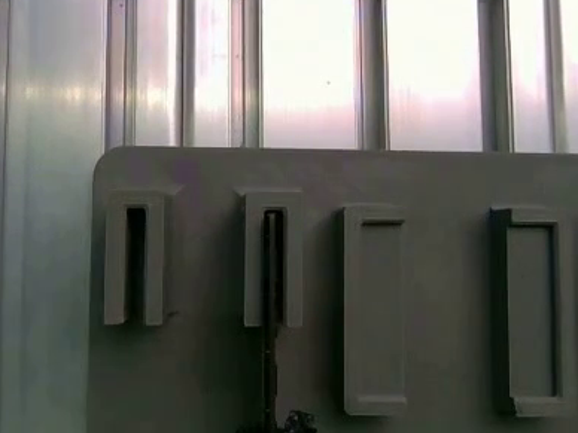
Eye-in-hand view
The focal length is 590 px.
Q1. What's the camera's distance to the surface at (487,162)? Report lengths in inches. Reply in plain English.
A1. Its depth is about 7.4 in.

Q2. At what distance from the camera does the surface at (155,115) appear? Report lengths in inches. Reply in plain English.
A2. Approximately 7.1 in.

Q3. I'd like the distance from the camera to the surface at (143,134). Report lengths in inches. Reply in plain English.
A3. Roughly 7.0 in from the viewpoint.

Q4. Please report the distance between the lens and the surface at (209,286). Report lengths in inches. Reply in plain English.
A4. Depth: 6.9 in.

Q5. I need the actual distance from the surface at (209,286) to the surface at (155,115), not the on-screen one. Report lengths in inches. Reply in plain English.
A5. ~2.2 in

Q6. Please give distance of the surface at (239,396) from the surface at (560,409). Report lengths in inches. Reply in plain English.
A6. 3.6 in or so.

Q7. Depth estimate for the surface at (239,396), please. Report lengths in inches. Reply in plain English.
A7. Roughly 6.9 in.

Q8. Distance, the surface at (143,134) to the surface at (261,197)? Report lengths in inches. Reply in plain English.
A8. It's about 1.8 in.

